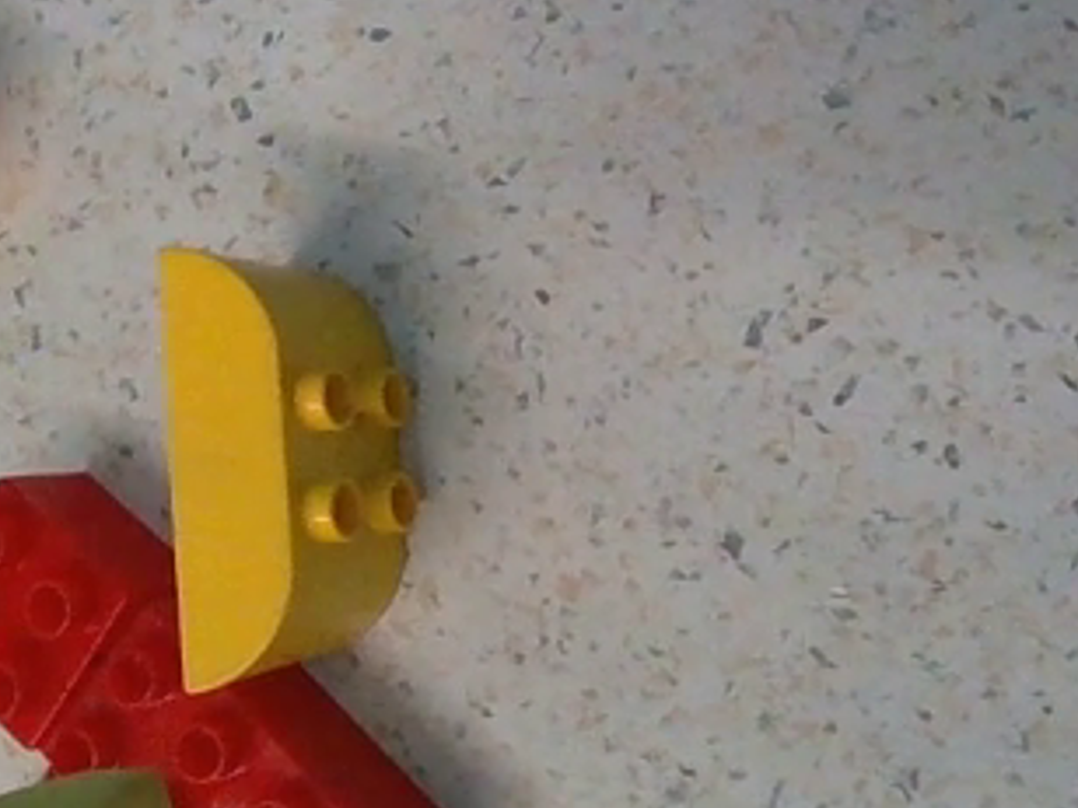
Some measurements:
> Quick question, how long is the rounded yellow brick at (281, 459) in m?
0.058 meters
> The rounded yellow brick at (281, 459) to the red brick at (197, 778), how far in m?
0.052 meters
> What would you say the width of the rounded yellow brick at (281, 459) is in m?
0.035 meters
